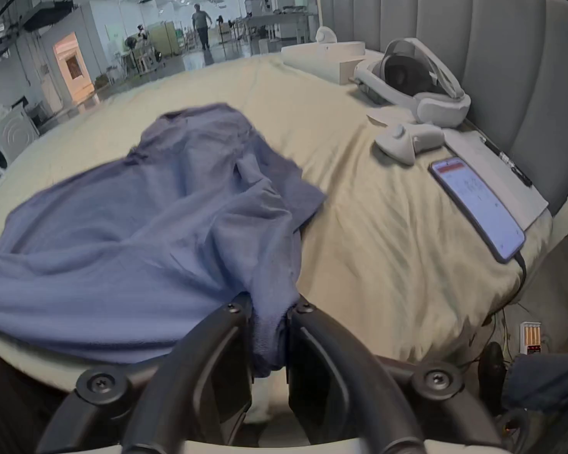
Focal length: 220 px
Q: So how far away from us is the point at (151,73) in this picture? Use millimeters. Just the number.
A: 3479
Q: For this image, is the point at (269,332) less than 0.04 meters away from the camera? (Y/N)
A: N
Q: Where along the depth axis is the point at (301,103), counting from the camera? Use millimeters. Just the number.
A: 377
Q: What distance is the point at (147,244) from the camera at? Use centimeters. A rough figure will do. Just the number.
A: 17
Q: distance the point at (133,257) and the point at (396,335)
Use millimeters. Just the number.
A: 223
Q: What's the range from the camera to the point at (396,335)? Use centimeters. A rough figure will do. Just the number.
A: 14
